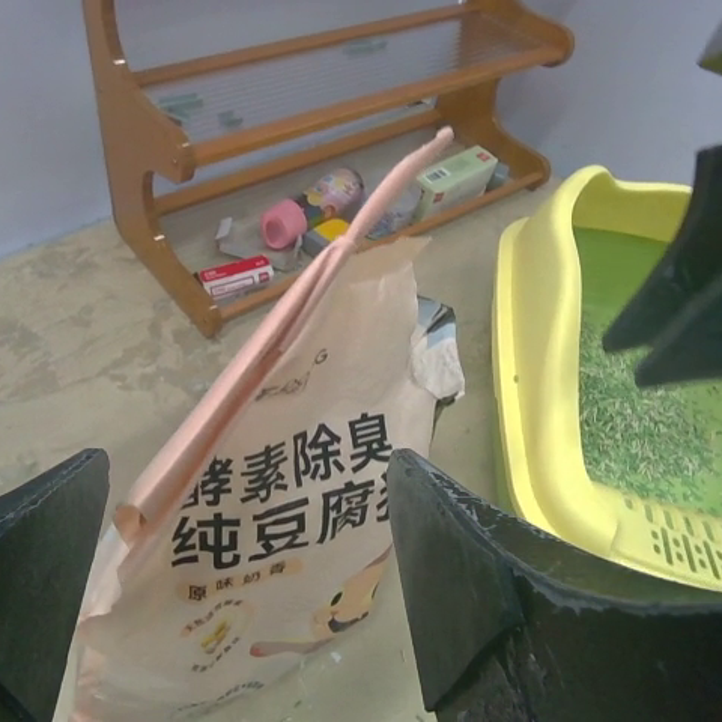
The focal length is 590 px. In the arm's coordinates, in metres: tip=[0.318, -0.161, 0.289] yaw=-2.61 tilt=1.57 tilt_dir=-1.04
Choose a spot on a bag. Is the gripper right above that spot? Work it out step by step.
Bag: pixel (244, 555)
Where the gripper would land: (238, 654)
Gap right in the image ≈ 0.001 m
Gap up in the image ≈ 0.021 m
Image right, in the arm's axes = (cos(yaw), sin(yaw)) = (cos(-2.61), sin(-2.61)) = (-0.862, -0.507)
Image up, in the arm's axes = (-sin(yaw), cos(yaw)) = (0.507, -0.862)
Move = gap right × image right + gap up × image up = 0.001 × (-0.862, -0.507) + 0.021 × (0.507, -0.862) = (0.010, -0.019) m
Target = tip + move = (0.318, -0.161) + (0.010, -0.019) = (0.328, -0.180) m
Distance to move = √(0.010² + (-0.019)²) = 0.021 m
Lined up (within 0.02 m)? 0.021 ≥ 0.02, so no
